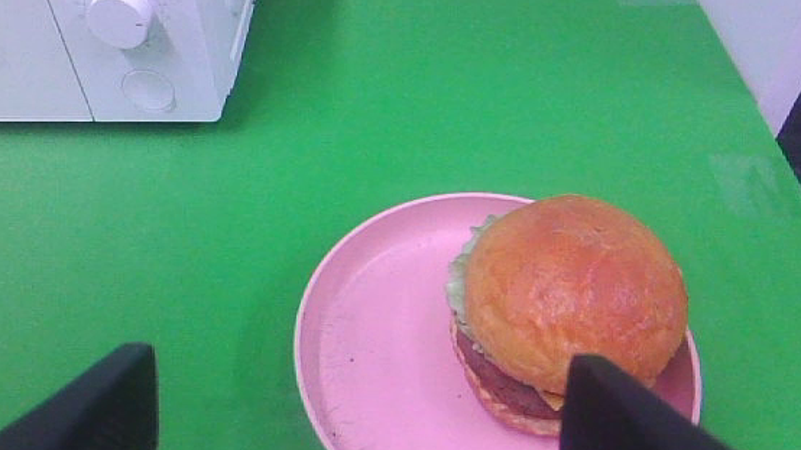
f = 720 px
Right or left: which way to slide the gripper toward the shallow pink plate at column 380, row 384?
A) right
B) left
A) right

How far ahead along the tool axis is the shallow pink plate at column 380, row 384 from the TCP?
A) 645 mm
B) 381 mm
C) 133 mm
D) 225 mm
D) 225 mm

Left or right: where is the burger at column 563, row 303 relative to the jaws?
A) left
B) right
B) right

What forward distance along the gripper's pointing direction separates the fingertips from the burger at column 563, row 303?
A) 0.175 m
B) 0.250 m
A) 0.175 m

